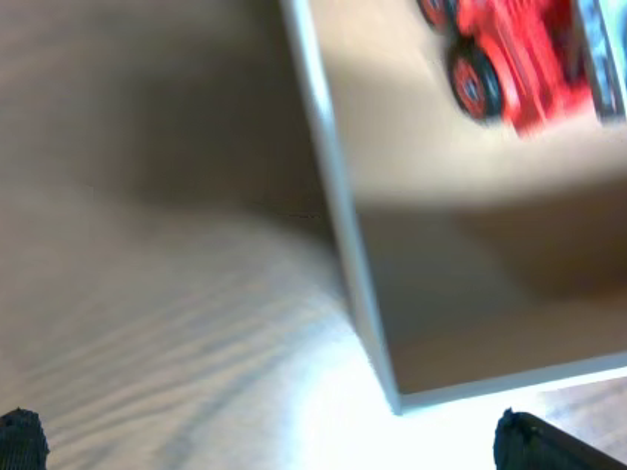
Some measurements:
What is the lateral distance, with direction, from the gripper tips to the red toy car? 9.4 cm right to line up with the red toy car.
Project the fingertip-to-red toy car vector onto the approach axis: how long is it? Estimated 12.4 cm.
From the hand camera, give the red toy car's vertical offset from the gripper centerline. Looks like 6.4 cm up.
